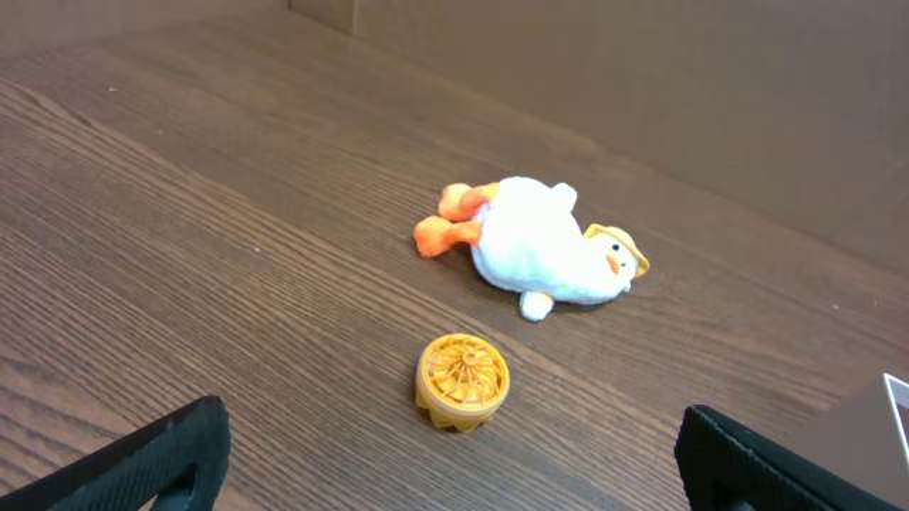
(1) How close are the fingertips to the duck plush, distance-wise? Tell me briefly.
Solution: 22.6 centimeters, roughly.
